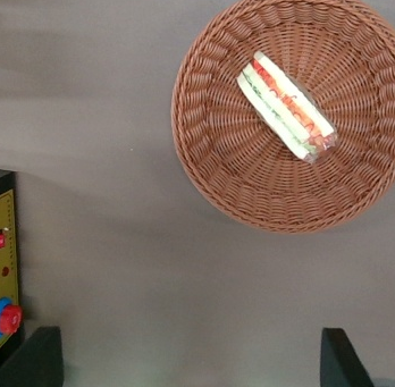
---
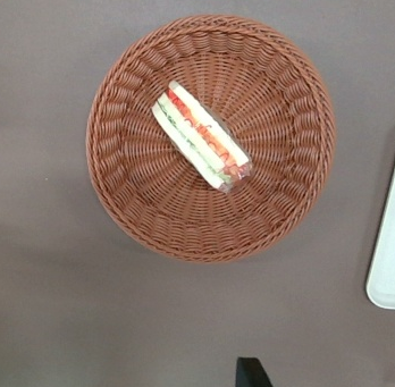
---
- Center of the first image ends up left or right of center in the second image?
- Left
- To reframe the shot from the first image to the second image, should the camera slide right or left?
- Right
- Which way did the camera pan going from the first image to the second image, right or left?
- Right
